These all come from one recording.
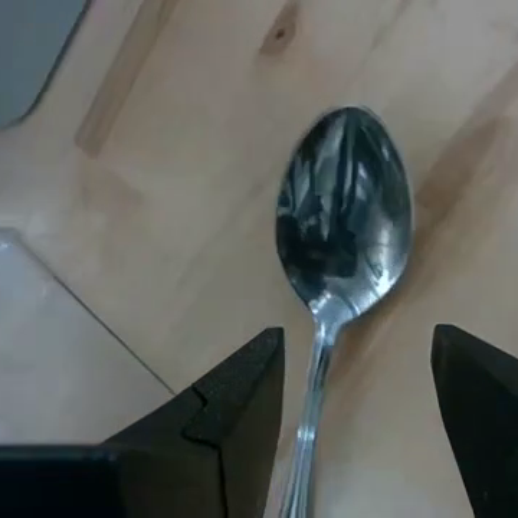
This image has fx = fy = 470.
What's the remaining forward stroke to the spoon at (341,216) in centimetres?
About 1.2 cm along the axis.

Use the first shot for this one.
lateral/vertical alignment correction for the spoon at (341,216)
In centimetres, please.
0.4 cm left and 2.8 cm up, then it's aligned.

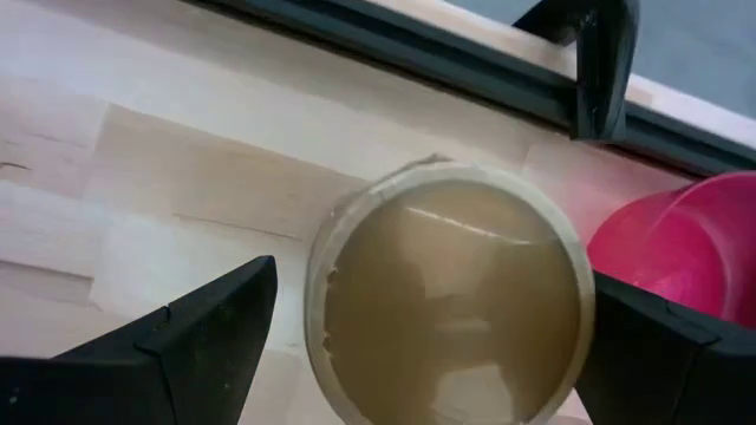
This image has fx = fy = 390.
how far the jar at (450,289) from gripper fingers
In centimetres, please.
Looks like 3.6 cm.

